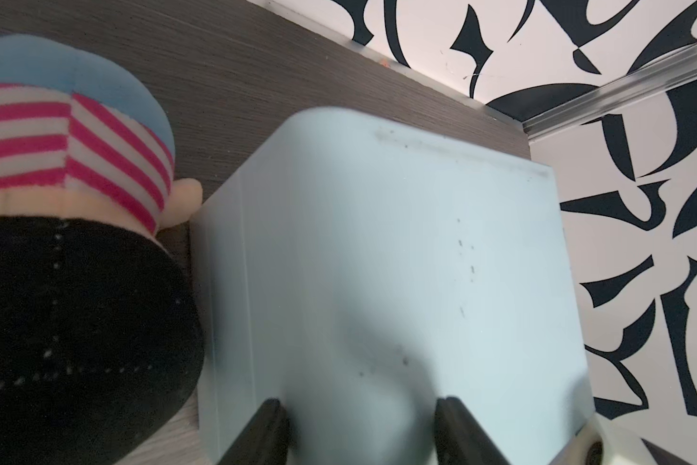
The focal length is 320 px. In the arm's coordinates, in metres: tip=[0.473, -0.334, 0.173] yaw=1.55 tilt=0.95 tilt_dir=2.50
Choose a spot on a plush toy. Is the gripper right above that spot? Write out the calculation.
Plush toy: at (38, 284)
Going straight down, the gripper lands at: (354, 418)
Gap right in the picture ≈ -0.081 m
Gap up in the picture ≈ 0.037 m
Picture right, in the arm's axes = (cos(yaw), sin(yaw)) = (cos(1.55), sin(1.55)) = (0.021, 1.000)
Picture up, in the arm's axes = (-sin(yaw), cos(yaw)) = (-1.000, 0.021)
Move = gap right × picture right + gap up × picture up = -0.081 × (0.021, 1.000) + 0.037 × (-1.000, 0.021) = (-0.039, -0.080) m
Goal = tip + move = (0.473, -0.334) + (-0.039, -0.080) = (0.434, -0.414) m
Length of the move = √((-0.039)² + (-0.080)²) = 0.089 m
Lined up (within 0.02 m)? 0.089 ≥ 0.02, so no
